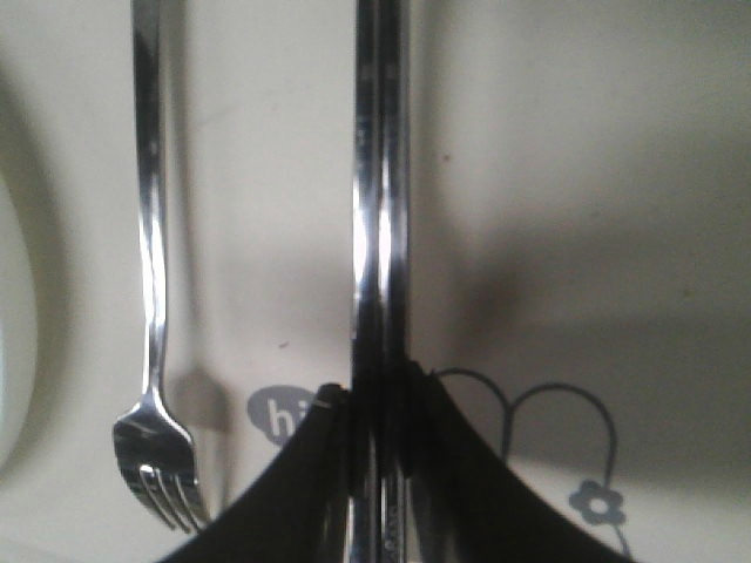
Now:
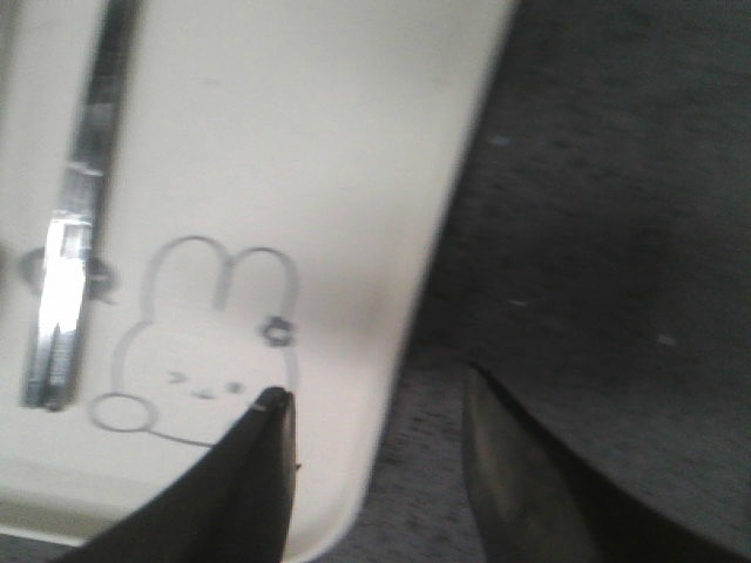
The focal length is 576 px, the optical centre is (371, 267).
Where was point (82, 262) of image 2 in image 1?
hidden
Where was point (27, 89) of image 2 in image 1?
[238, 196]
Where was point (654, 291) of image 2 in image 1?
out of view
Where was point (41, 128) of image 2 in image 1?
[259, 242]
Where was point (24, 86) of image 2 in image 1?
[233, 192]
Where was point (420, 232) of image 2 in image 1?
out of view
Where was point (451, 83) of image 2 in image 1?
out of view
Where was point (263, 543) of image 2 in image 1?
on the gripper
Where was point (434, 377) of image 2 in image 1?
out of view
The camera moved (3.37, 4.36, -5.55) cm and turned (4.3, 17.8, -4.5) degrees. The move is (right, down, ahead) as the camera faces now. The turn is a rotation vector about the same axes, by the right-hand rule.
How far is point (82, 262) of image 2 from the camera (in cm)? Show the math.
In image 1: hidden, so can't triangulate
Depth ≈ 18.8 cm
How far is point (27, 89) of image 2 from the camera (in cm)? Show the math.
In image 1: (238, 196)
Lens distortion: small
Without the rotation = (238, 196) rotated by (-4.3, -17.8, 4.5) degrees = (35, 214)
Disparity in y = 214 - 89 = 125 px
Pixels from centre = 214 - 267 = -53 px
Depth = (focal length × move down - pixels from centre × move ahead) / disparity = (576 × 4.36 - (-53) × (-5.55)) / 125 = (2511.36 - 294.15) / 125 = 2217.21 / 125 = 17.7 cm
